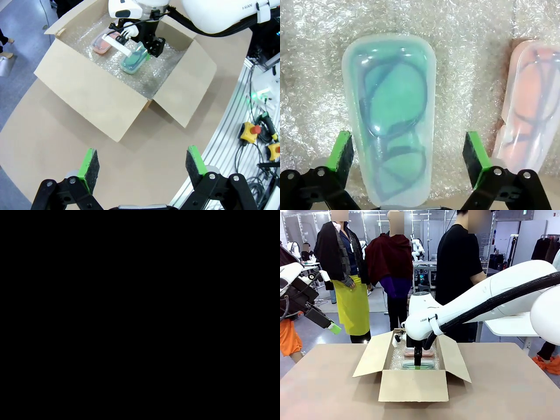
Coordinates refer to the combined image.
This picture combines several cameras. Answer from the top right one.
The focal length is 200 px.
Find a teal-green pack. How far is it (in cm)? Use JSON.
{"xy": [391, 117], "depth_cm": 14.5}
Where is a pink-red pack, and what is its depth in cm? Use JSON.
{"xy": [535, 103], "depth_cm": 14.6}
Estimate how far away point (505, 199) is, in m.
0.086
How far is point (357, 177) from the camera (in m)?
0.192
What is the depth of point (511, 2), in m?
0.138
